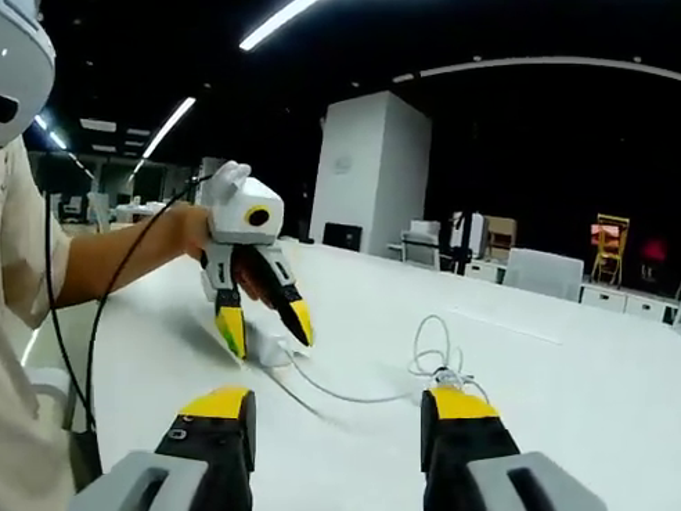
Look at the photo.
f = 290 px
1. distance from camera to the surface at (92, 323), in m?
About 0.247 metres
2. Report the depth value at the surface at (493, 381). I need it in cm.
About 27.4 centimetres
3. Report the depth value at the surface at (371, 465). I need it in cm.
About 15.0 centimetres
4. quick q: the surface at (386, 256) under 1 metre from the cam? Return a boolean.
False
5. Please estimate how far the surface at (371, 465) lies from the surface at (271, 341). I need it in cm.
About 15.0 centimetres
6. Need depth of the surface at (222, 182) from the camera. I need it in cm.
About 28.2 centimetres
